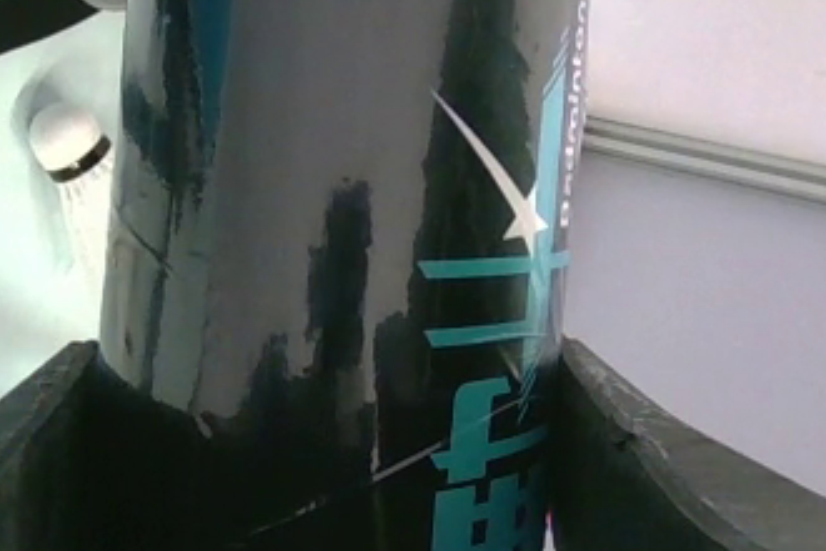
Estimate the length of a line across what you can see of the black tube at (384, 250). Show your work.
True span ≈ 5.7 cm
Edges: (113, 227), (565, 266)
Span in pixels = sqrt((565 - 113)^2 + (266 - 227)^2) = 454 px
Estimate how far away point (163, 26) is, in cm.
11.7
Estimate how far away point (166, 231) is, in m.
0.12
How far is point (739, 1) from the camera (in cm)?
73.7
